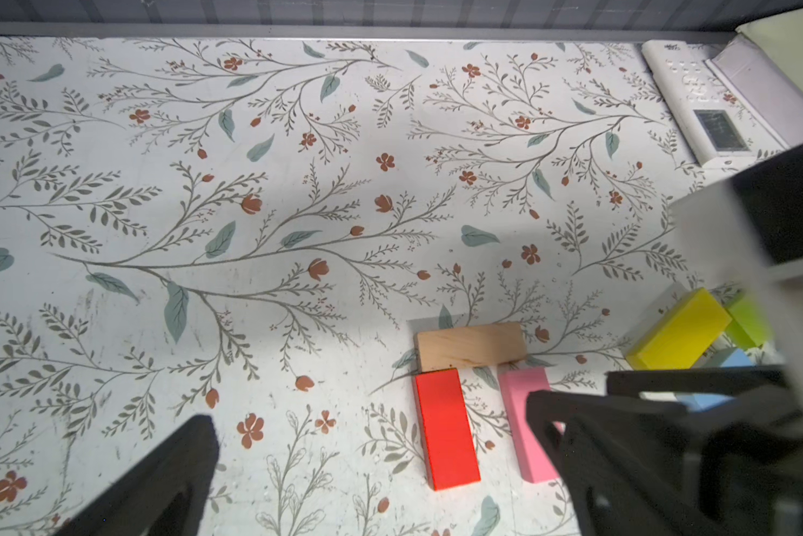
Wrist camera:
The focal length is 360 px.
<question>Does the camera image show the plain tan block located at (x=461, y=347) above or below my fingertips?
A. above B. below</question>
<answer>A.</answer>
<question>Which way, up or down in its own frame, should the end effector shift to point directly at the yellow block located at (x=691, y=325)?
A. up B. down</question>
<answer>B.</answer>
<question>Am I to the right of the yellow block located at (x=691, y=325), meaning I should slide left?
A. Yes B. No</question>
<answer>B.</answer>
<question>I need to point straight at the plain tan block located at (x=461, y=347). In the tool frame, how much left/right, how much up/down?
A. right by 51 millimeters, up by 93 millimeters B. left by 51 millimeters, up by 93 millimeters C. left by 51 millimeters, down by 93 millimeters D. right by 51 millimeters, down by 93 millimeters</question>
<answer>D.</answer>
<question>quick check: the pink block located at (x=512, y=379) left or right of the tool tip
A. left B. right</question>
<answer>B.</answer>
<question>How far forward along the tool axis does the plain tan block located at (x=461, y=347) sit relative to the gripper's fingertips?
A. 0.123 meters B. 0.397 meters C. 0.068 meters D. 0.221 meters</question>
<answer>A.</answer>
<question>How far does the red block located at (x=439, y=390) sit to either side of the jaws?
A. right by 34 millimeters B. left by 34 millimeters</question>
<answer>A.</answer>
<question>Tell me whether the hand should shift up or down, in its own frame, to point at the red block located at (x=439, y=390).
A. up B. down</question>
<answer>B.</answer>
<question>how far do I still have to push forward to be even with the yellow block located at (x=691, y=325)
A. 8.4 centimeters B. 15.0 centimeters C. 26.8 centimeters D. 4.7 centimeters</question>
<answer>B.</answer>
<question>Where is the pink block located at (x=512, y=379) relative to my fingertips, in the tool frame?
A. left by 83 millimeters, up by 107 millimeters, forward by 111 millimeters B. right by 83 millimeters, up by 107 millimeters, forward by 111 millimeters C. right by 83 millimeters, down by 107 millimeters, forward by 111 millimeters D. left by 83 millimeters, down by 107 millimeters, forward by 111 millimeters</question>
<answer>C.</answer>
